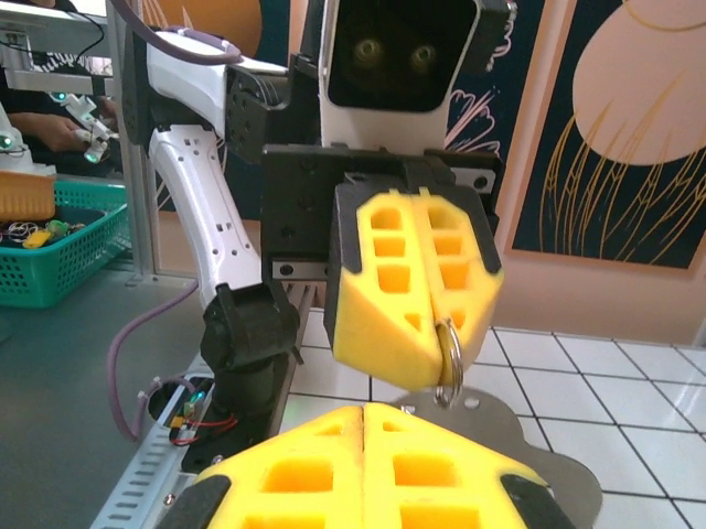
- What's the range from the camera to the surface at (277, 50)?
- The depth is 626 mm.
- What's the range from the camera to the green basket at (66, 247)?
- The depth is 606 mm.
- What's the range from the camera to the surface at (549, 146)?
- The depth is 669 mm.
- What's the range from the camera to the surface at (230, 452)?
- The depth is 420 mm.
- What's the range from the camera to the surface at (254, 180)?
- The depth is 707 mm.
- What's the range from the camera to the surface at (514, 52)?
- The depth is 618 mm.
